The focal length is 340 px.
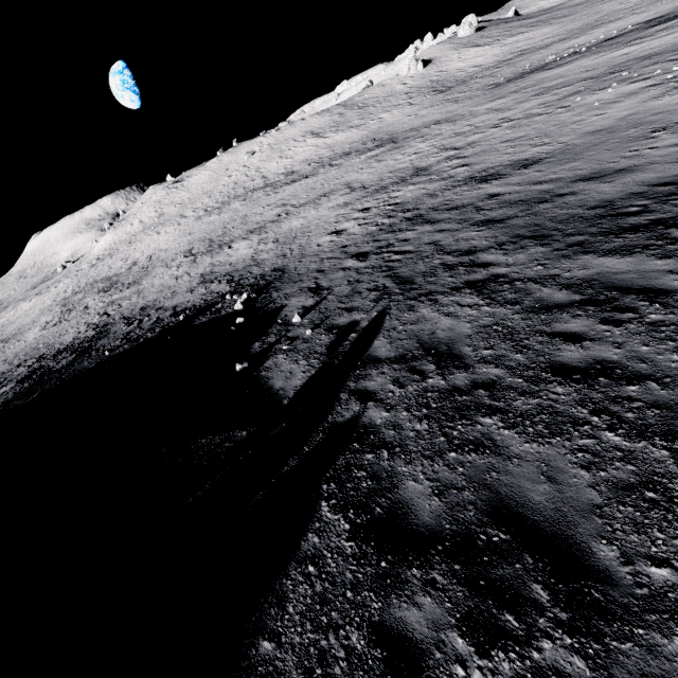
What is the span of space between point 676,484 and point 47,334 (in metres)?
43.2

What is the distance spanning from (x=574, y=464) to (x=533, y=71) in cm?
4699

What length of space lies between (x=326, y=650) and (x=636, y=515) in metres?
3.69

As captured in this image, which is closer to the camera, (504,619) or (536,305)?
(504,619)

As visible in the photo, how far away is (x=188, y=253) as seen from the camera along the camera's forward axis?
113 feet

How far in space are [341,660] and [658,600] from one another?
310 cm

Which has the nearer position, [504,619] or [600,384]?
[504,619]

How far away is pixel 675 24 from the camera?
1079 inches

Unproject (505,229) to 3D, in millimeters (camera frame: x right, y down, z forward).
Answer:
(5645, -3709, 11469)

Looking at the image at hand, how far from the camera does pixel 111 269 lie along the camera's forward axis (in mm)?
48125

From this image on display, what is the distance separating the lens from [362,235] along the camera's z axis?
56.3ft

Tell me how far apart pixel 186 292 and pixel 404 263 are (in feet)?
51.1

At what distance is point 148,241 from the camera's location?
166 feet

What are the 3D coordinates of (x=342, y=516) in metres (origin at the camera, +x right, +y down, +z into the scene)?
(0.05, 2.55, 4.88)

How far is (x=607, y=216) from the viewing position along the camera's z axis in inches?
384

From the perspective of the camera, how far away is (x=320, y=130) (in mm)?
55094

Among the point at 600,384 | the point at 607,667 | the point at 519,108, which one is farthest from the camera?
the point at 519,108

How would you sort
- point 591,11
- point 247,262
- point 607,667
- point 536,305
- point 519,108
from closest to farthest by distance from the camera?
point 607,667 < point 536,305 < point 247,262 < point 519,108 < point 591,11

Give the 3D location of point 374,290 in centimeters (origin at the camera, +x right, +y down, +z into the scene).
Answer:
(117, -158, 1113)

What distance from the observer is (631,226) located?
349 inches

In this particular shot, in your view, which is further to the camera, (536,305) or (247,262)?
(247,262)

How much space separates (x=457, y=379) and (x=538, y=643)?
13.0 ft

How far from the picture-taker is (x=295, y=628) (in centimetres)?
389
